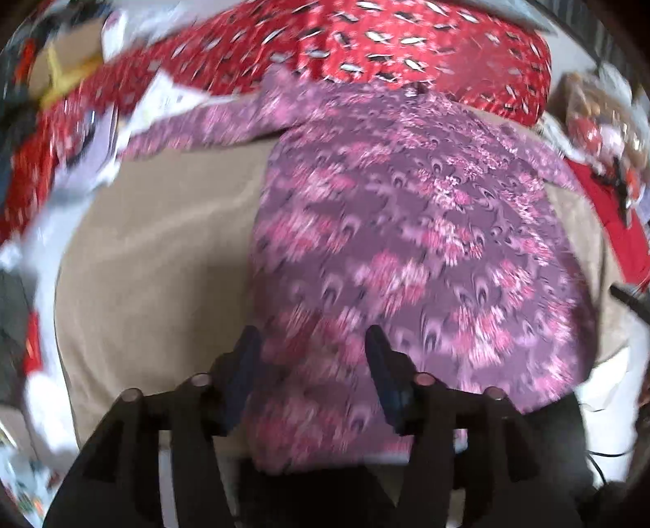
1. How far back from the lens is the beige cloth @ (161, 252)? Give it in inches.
9.4 inches
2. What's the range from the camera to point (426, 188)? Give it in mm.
279 millimeters
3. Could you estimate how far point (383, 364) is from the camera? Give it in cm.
8.8 centimeters
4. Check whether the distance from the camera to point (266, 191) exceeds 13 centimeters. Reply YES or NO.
YES
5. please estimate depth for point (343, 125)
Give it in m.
0.347 meters
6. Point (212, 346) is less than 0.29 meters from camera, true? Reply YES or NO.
YES
